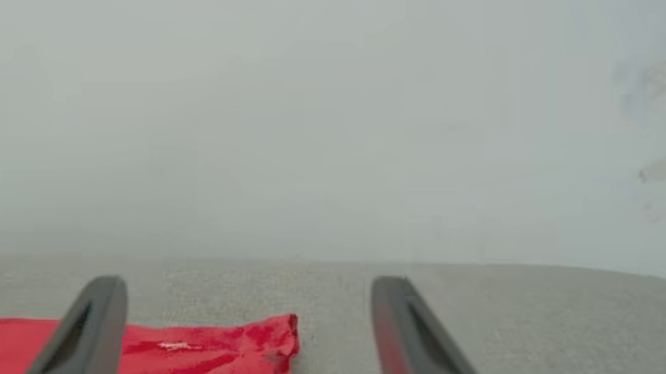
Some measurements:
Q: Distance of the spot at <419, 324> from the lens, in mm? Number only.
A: 95
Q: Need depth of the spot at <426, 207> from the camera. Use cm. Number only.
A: 65.7
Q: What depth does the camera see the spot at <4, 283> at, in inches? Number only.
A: 16.9
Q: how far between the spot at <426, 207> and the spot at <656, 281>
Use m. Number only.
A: 0.221
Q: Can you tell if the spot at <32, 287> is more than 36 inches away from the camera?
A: No.
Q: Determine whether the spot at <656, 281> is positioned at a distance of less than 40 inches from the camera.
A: Yes.
